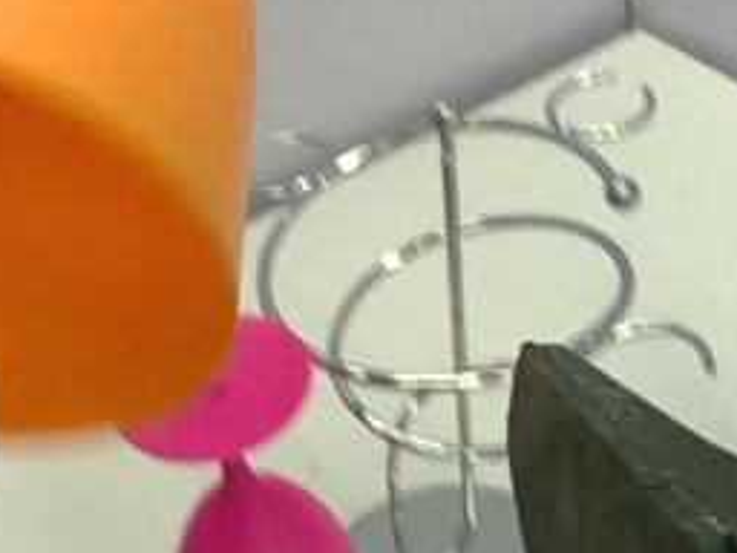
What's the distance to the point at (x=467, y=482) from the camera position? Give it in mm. 678 millimeters
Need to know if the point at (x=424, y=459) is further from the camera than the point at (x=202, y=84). yes
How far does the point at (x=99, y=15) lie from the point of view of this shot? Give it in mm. 137 millimeters
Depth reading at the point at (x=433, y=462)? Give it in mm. 725 millimeters
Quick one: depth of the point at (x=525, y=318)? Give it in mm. 808 millimeters
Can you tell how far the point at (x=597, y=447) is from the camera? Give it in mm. 114 millimeters
